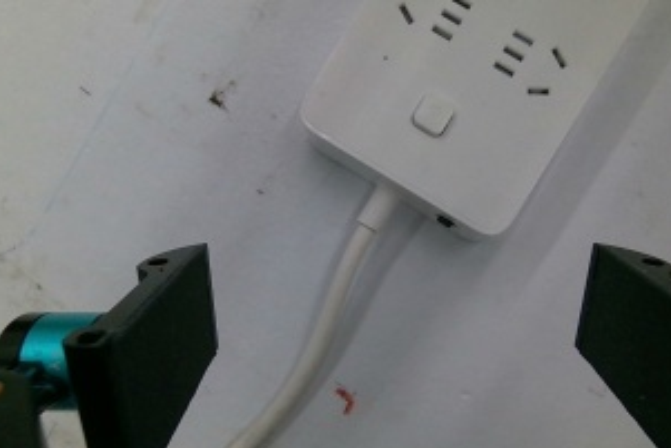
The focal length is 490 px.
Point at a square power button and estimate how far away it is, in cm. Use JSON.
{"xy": [435, 108], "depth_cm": 16.7}
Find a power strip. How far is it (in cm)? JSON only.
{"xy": [453, 85], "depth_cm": 16.9}
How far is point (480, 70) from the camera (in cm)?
16.9
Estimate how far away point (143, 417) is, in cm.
7.6
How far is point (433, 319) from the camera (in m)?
0.198
